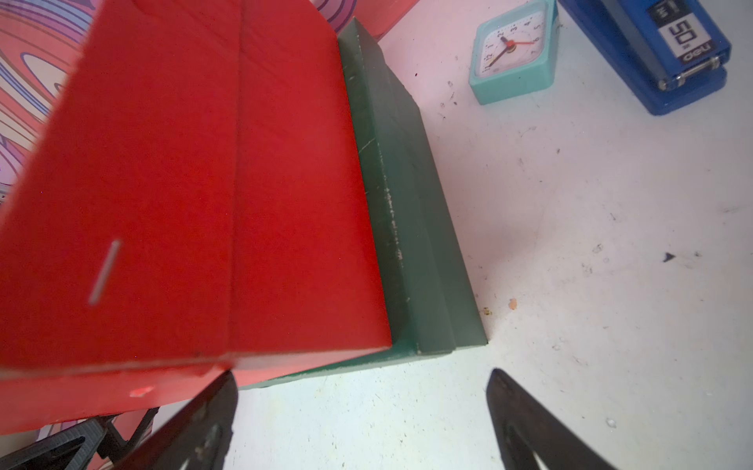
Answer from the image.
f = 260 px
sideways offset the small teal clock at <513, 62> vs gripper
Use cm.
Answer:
Right: 12.3 centimetres
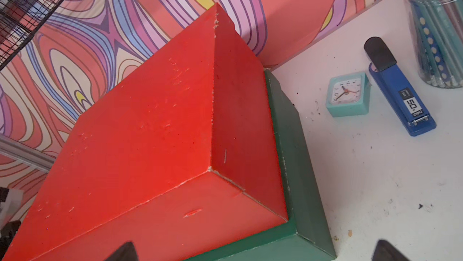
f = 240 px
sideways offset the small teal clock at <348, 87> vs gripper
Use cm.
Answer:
Right: 15.2 centimetres
